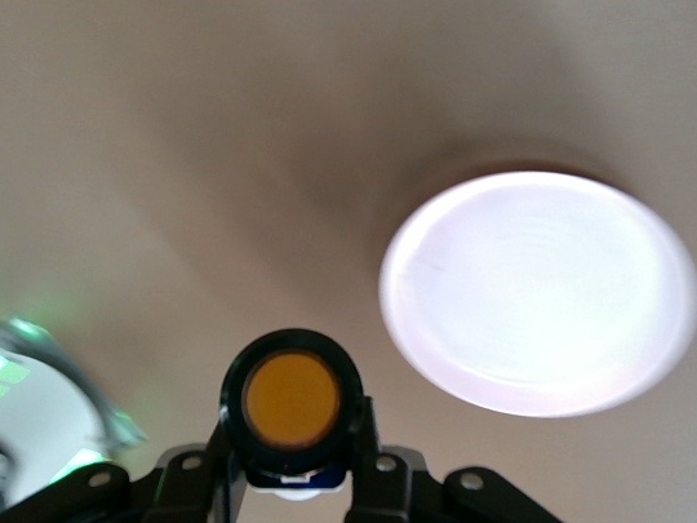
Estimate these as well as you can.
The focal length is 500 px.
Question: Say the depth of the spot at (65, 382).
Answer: 53.3 centimeters

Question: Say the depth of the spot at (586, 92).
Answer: 26.9 centimeters

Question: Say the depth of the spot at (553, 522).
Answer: 10.0 centimeters

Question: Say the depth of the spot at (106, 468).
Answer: 11.5 centimeters

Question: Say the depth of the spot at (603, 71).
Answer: 26.2 centimeters

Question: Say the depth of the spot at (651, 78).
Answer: 25.7 centimeters

